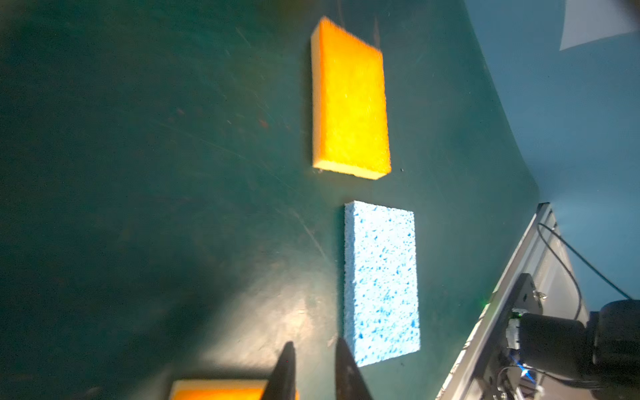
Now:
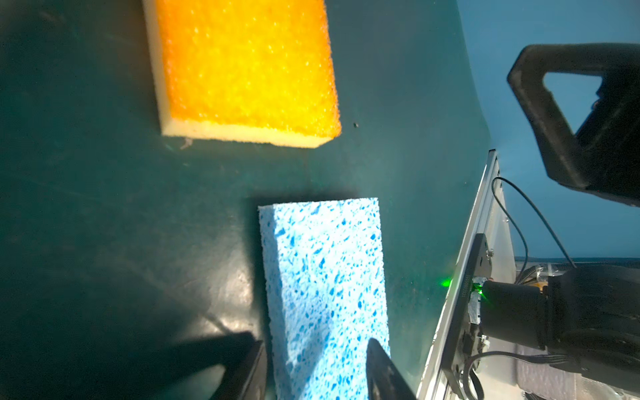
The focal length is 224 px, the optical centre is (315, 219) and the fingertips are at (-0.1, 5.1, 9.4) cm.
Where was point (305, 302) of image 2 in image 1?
[365, 254]
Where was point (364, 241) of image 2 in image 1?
[402, 235]
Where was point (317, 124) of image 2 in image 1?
[378, 166]
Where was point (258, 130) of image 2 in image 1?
[351, 166]
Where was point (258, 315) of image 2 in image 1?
[340, 258]
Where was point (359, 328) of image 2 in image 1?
[396, 286]
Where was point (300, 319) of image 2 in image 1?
[362, 261]
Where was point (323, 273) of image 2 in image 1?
[376, 243]
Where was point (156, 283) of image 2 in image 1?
[304, 225]
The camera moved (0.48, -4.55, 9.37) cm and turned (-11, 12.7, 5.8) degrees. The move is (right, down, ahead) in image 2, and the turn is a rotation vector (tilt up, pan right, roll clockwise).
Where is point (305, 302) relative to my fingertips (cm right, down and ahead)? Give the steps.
Same point in image 1: (365, 254)
Lens distortion: small
Without the rotation = (365, 254) rotated by (11, -12.7, -5.8) degrees = (315, 208)
Disparity in y = 208 - 302 = -94 px
Pixels from centre = 208 - 219 = -11 px
Depth = (focal length · move down - pixels from centre · move ahead) / disparity = (224 · (-4.55) - (-11) · 9.37) / (-94) = (-1019.2 - (-103.07)) / (-94) = -916.13 / (-94) = 9.7 cm
Right of the camera ≈ -0.4 cm
Down from the camera ≈ 3.4 cm
From the fingertips = (right, down, depth) - fingertips = (-0.4, 3.4, 9.7) - (-0.1, 5.1, 9.4) = (-0.3, -1.7, 0.3) cm
Between the fingers? maybe
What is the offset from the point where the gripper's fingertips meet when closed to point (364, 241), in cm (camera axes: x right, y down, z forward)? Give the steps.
Same point in image 1: (402, 235)
Lens distortion: small
Without the rotation = (402, 235) rotated by (11, -12.7, -5.8) degrees = (348, 186)
Disparity in y = 186 - 241 = -55 px
Pixels from centre = 186 - 219 = -33 px
Depth = (focal length · move down - pixels from centre · move ahead) / disparity = (224 · (-4.55) - (-33) · 9.37) / (-55) = (-1019.2 - (-309.21)) / (-55) = -709.99 / (-55) = 12.9 cm
Right of the camera = (x - centre x) · depth / focal length = (364 - 315) · 12.9 / 224 = 2.8 cm
Down from the camera = (y - centre y) · depth / focal length = (241 - 219) · 12.9 / 224 = 1.3 cm
From the fingertips = (right, down, depth) - fingertips = (2.8, 1.3, 12.9) - (-0.1, 5.1, 9.4) = (2.9, -3.8, 3.5) cm
Between the fingers? no
